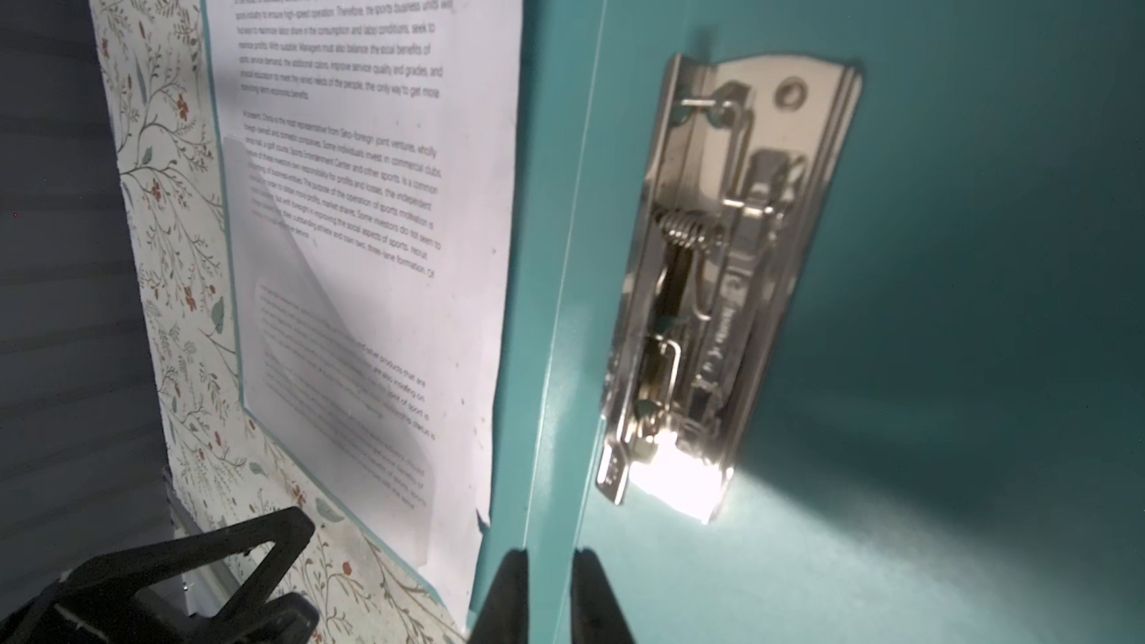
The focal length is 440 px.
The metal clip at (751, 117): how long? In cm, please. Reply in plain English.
Around 9.9 centimeters, longest side.

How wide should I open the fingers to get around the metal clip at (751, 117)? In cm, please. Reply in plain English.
That'd be about 3.5 centimeters.

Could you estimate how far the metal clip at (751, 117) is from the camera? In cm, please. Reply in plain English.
Roughly 8.9 centimeters from the viewpoint.

